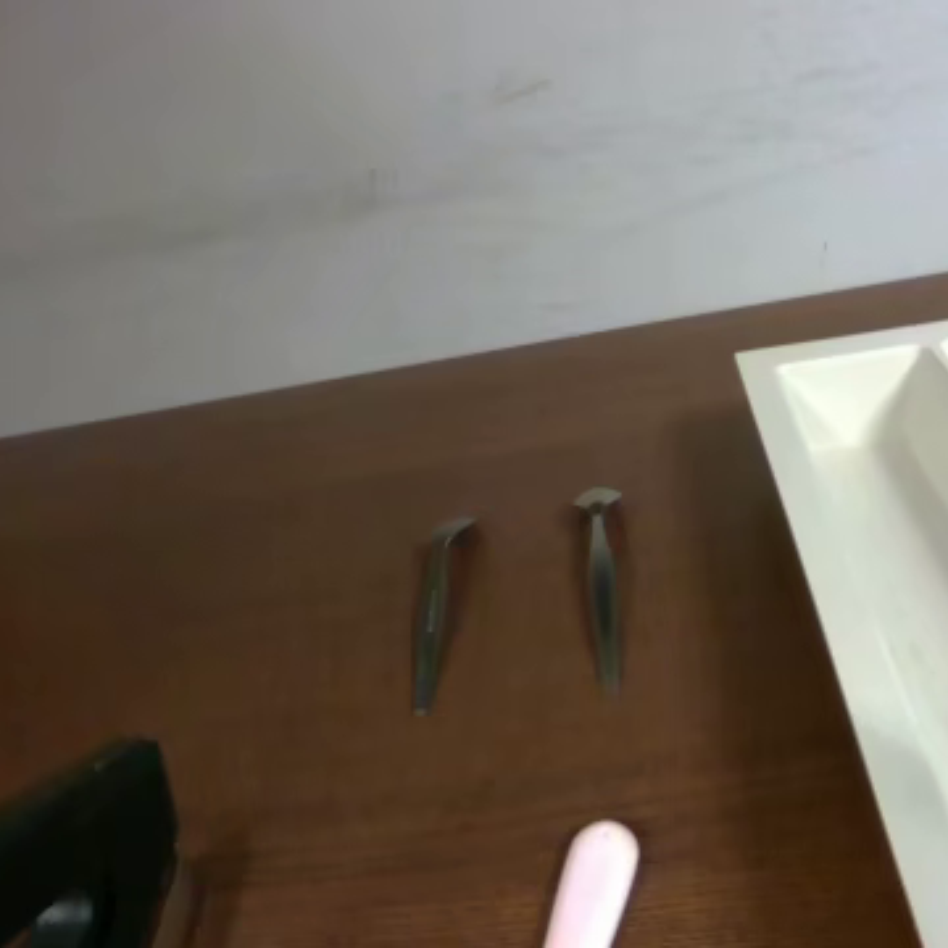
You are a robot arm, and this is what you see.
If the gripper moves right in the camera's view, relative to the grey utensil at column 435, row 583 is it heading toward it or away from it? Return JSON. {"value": "away from it"}
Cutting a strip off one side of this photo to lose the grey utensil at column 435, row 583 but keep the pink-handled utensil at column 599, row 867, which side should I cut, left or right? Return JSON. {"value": "left"}
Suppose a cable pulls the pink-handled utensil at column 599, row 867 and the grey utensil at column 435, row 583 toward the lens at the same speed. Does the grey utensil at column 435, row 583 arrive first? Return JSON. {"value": "no"}
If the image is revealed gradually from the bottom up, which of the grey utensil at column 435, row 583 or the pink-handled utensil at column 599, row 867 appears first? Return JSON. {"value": "the pink-handled utensil"}
